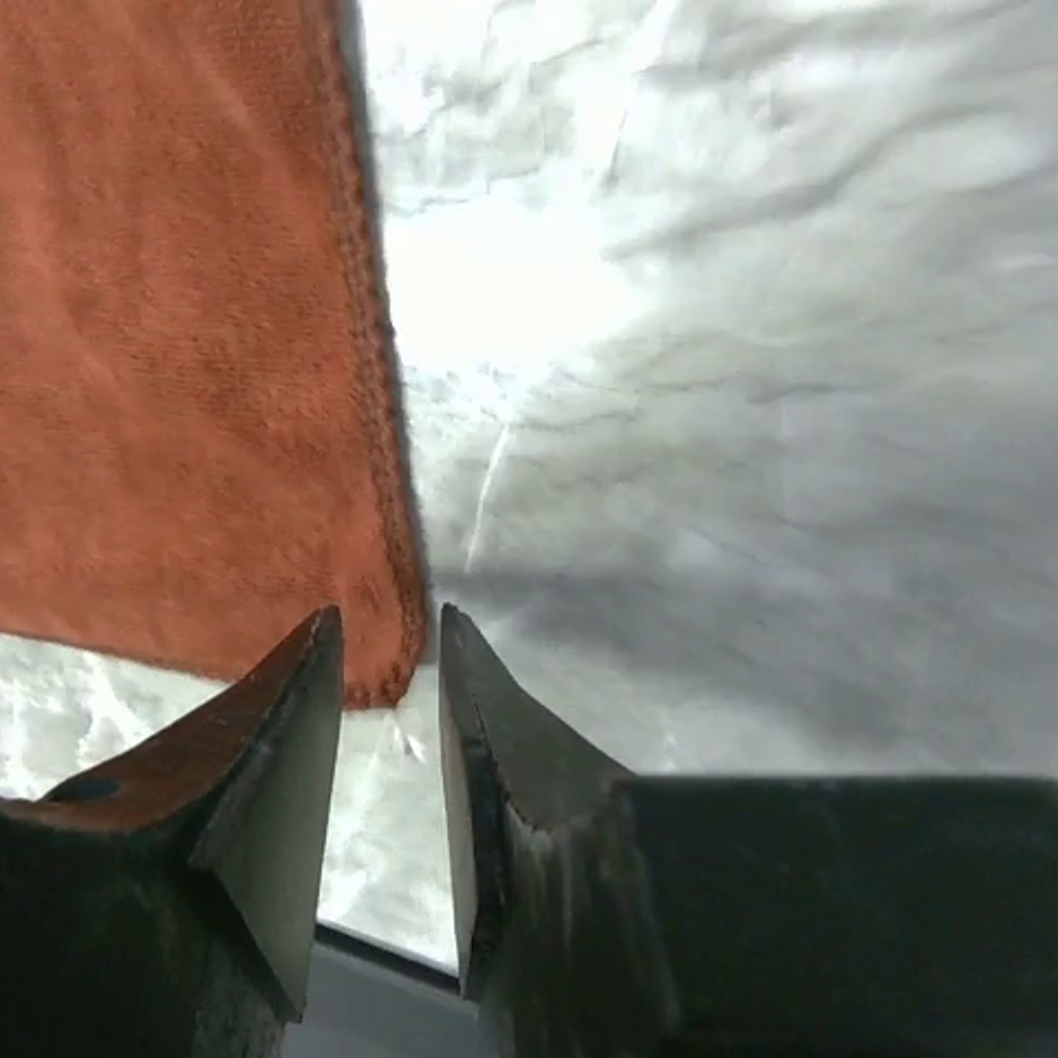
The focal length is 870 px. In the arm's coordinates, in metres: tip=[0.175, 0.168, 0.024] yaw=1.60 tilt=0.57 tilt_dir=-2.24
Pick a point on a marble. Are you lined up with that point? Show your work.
Marble: at (746, 270)
Going straight down, the gripper lands at: (423, 593)
Gap right in the picture ≈ 0.046 m
Gap up in the picture ≈ 0.063 m
Picture right, in the arm's axes = (cos(yaw), sin(yaw)) = (cos(1.60), sin(1.60)) = (-0.029, 1.000)
Picture up, in the arm's axes = (-sin(yaw), cos(yaw)) = (-1.000, -0.029)
Move = gap right × picture right + gap up × picture up = 0.046 × (-0.029, 1.000) + 0.063 × (-1.000, -0.029) = (-0.064, 0.044) m
New position = tip + move = (0.175, 0.168) + (-0.064, 0.044) = (0.111, 0.212) m
Distance to move = √((-0.064)² + 0.044²) = 0.078 m
Lined up (within 0.02 m)? 0.078 ≥ 0.02, so no
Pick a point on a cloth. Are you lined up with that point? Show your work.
Cloth: at (45, 373)
Going straight down, the gripper lands at: (423, 593)
Gap right in the picture ≈ -0.083 m
Gap up in the picture ≈ 0.031 m
Picture right, in the arm's axes = (cos(yaw), sin(yaw)) = (cos(1.60), sin(1.60)) = (-0.029, 1.000)
Picture up, in the arm's axes = (-sin(yaw), cos(yaw)) = (-1.000, -0.029)
Move = gap right × picture right + gap up × picture up = -0.083 × (-0.029, 1.000) + 0.031 × (-1.000, -0.029) = (-0.029, -0.084) m
New position = tip + move = (0.175, 0.168) + (-0.029, -0.084) = (0.146, 0.084) m
Distance to move = √((-0.029)² + (-0.084)²) = 0.089 m
Lined up (within 0.02 m)? 0.089 ≥ 0.02, so no
